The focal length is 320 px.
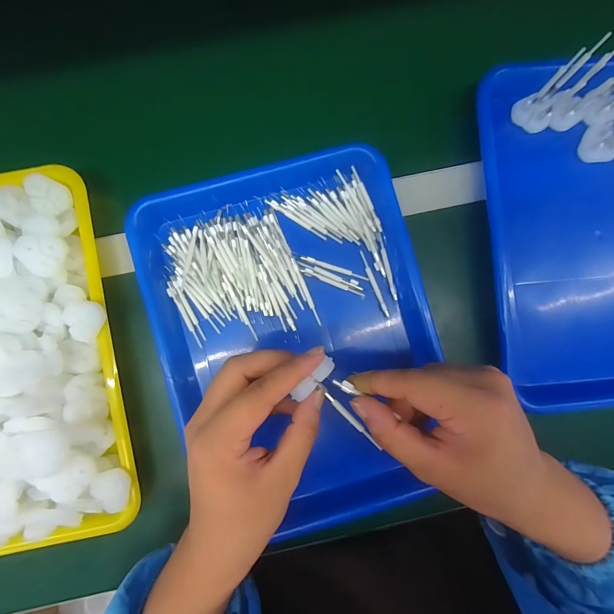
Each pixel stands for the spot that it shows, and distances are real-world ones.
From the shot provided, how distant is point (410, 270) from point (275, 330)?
0.141 m

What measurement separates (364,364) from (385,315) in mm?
54

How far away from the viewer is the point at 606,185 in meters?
0.325

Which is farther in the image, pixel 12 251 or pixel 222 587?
pixel 12 251

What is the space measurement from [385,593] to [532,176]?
0.410 m

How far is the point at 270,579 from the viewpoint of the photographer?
0.281m

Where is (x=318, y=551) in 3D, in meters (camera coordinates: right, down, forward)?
(0.011, 0.235, 0.303)

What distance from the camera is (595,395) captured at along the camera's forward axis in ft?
1.130

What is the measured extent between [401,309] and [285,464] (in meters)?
0.183

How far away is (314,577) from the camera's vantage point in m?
0.280

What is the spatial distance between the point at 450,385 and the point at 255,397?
116mm

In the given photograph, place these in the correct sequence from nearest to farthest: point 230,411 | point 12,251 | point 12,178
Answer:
point 230,411, point 12,251, point 12,178

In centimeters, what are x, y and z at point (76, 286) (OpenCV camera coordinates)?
(-21.7, -1.9, 29.7)

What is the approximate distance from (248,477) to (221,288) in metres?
0.170

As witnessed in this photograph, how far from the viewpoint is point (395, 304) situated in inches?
12.37

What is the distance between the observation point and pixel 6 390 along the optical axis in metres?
0.260

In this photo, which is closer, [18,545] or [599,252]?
[18,545]

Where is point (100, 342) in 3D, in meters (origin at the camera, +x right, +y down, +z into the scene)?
(-0.185, 0.032, 0.283)

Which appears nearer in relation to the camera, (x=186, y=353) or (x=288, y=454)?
(x=288, y=454)

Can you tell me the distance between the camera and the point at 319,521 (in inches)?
11.15

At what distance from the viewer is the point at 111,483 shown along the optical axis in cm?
27.9

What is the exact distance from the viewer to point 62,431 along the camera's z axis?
266mm

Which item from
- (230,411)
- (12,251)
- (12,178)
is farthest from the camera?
(12,178)
